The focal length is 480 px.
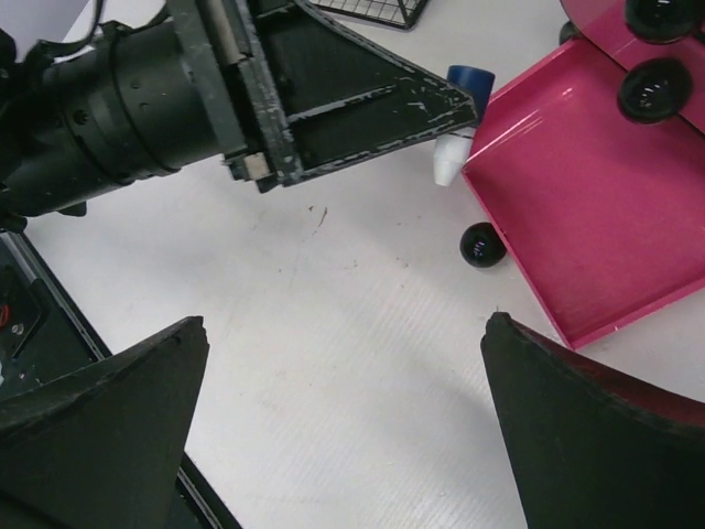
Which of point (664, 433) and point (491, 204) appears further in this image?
point (491, 204)

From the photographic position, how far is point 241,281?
43.1 centimetres

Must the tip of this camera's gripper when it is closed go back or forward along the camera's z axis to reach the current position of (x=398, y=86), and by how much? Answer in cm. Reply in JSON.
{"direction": "forward", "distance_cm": 4.3}

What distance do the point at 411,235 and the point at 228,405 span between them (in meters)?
0.208

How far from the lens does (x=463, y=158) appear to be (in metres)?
0.212

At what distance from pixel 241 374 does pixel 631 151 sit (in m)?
0.334

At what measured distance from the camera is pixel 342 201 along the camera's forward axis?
407 millimetres

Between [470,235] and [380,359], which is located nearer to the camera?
[470,235]

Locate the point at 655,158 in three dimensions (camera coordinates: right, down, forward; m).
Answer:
(0.189, -0.066, 0.296)

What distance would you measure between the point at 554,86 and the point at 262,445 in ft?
1.125

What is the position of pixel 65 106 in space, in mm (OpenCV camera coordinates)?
(-112, -62, 184)

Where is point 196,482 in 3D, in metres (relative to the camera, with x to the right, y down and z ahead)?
(-0.130, 0.182, 0.392)

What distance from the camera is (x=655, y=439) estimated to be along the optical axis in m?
0.067

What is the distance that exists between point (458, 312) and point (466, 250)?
4.8cm

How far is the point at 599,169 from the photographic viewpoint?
31.2cm

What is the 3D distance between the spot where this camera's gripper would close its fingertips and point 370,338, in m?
0.214

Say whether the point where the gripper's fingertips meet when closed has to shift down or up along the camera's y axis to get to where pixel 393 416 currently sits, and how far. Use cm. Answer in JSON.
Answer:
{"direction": "down", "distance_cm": 8.8}

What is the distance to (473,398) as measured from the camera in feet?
1.033

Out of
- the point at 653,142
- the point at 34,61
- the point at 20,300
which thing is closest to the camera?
the point at 34,61

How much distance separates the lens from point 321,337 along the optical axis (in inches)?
14.91

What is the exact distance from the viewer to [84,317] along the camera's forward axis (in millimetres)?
517

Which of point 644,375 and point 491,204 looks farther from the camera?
point 491,204

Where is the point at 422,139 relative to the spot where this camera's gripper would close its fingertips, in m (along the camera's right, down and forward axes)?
(0.032, -0.071, 0.050)

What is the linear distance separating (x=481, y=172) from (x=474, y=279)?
80 mm

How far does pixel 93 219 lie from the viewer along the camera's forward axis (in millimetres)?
560

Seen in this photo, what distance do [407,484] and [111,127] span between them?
27.5cm

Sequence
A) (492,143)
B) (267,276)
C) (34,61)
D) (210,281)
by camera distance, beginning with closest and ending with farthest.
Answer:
(34,61) < (492,143) < (267,276) < (210,281)
